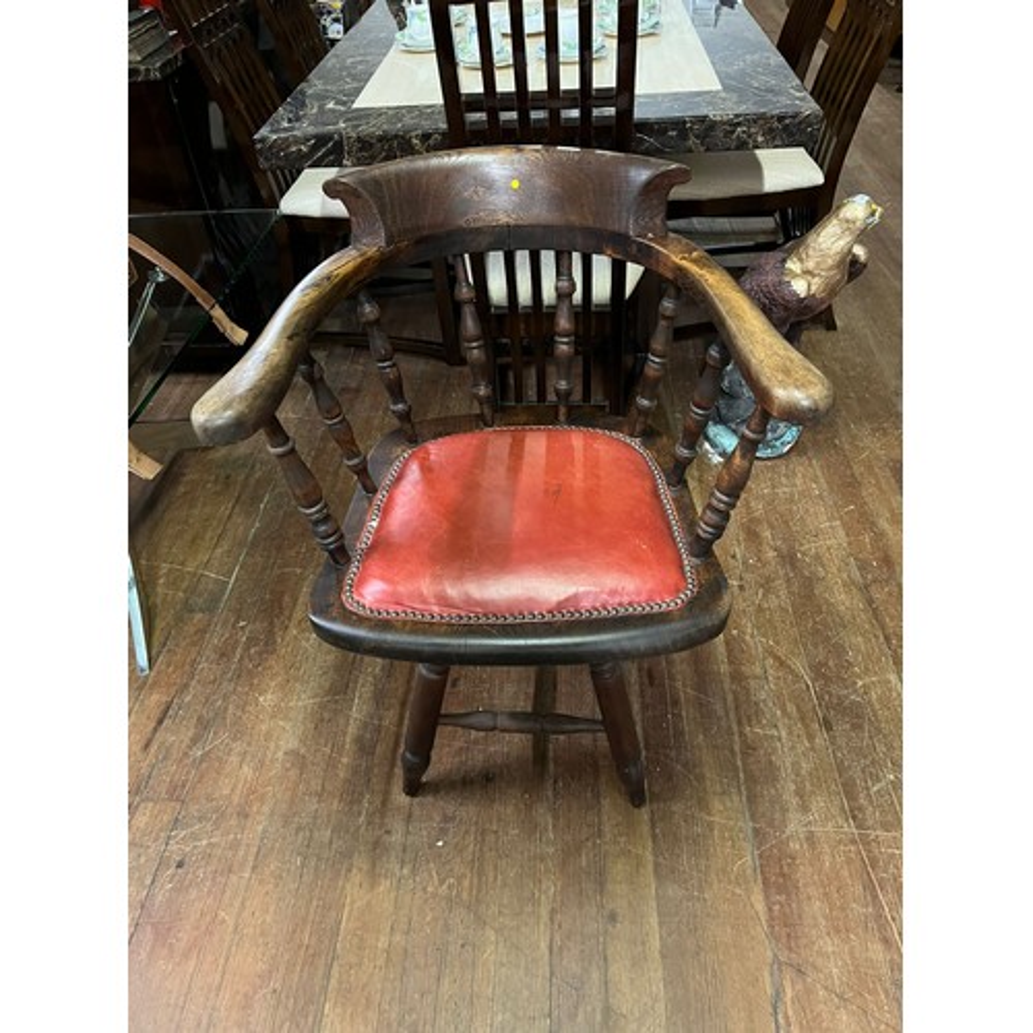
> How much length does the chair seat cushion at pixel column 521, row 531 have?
0.34 metres.
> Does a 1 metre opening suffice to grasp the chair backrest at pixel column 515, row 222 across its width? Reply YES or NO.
YES.
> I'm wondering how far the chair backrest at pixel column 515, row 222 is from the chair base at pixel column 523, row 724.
0.61 metres.
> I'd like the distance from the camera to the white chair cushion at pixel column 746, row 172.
2.10 metres.
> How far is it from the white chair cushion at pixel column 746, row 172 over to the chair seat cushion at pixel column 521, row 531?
1.12 metres.
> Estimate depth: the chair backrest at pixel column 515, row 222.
1.35 metres.
